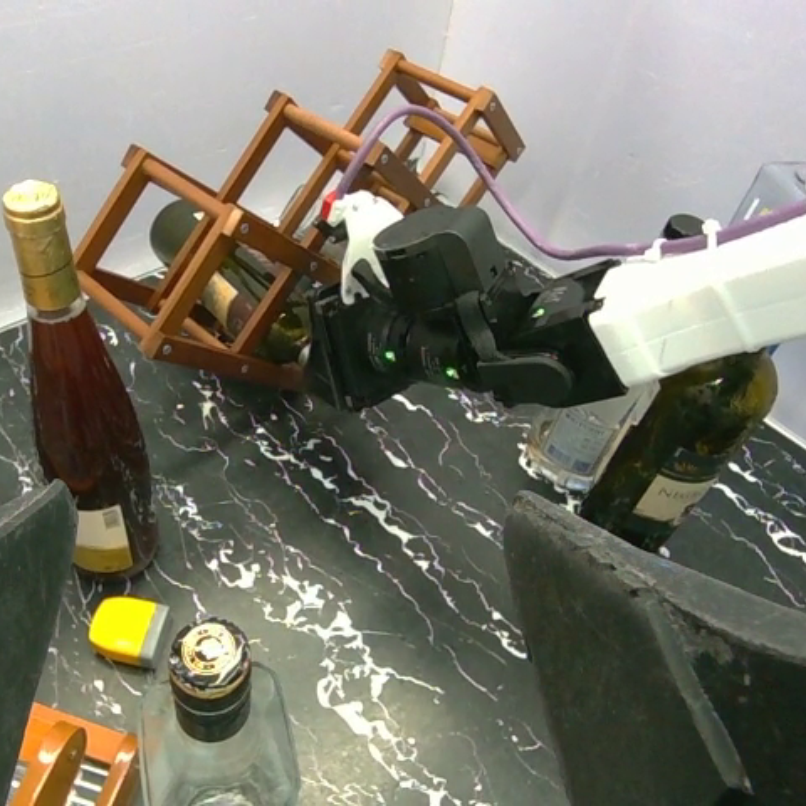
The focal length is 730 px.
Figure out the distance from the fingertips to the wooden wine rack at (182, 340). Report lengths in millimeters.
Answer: about 401 mm
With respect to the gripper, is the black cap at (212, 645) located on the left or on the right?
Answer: left
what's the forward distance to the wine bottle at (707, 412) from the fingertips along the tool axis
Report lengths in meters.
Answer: about 0.225 m
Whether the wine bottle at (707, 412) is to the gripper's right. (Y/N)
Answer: Y
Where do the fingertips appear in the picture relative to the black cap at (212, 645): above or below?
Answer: above
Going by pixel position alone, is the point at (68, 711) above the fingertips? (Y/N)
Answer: N
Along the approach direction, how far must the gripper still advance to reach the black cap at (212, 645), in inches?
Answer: about 0.6 in
